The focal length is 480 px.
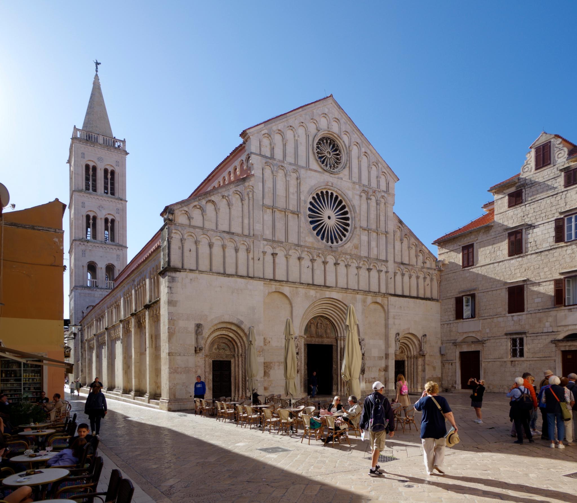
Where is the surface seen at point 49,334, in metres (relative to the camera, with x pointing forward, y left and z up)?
(17.69, 8.89, -3.08)

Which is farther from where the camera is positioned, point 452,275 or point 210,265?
point 452,275

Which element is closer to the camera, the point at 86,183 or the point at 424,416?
the point at 424,416

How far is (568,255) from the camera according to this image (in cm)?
2306

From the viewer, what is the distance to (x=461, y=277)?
98.3 feet

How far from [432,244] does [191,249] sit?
17.5 meters

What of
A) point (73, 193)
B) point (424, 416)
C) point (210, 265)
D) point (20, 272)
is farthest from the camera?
point (73, 193)

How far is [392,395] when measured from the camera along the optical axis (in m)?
27.0

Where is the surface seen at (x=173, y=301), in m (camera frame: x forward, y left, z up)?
(21.17, 5.10, -2.21)

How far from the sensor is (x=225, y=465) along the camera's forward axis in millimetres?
9812

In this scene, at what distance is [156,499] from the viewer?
7602mm

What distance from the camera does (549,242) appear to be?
24016 millimetres

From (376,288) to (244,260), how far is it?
359 inches

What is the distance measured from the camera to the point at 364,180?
29.7 meters

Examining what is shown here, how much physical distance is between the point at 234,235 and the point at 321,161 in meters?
7.85

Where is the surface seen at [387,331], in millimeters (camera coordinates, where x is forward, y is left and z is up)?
(28609, -5974, -4796)

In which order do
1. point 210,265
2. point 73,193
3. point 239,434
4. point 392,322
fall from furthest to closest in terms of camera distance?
point 73,193 > point 392,322 > point 210,265 > point 239,434

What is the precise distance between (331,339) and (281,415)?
542 inches

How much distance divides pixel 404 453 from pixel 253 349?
11213mm

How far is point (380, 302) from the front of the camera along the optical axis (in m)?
28.8

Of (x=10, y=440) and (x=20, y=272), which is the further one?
(x=20, y=272)

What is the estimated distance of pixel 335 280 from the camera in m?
27.0

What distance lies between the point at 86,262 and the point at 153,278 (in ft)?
99.7
